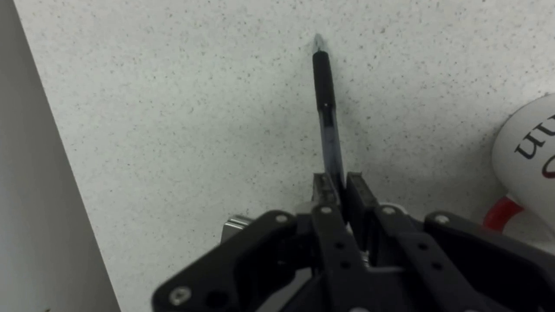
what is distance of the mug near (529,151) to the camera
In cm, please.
19.0 centimetres
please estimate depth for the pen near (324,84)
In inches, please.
8.1 inches
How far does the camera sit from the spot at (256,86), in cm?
24.8 centimetres
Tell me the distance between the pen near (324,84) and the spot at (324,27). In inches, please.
1.8 inches
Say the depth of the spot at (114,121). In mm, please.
286 millimetres
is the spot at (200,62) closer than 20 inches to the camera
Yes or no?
Yes
